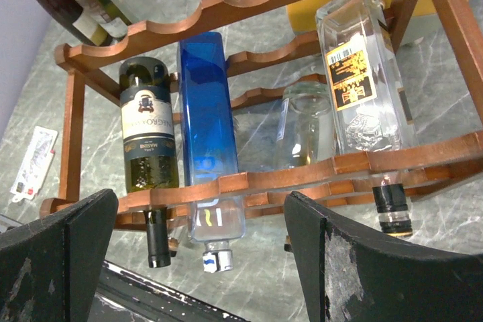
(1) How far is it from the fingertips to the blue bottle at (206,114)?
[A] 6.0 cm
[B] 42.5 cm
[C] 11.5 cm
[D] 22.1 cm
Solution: [D]
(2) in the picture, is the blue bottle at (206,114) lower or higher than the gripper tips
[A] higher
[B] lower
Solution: [A]
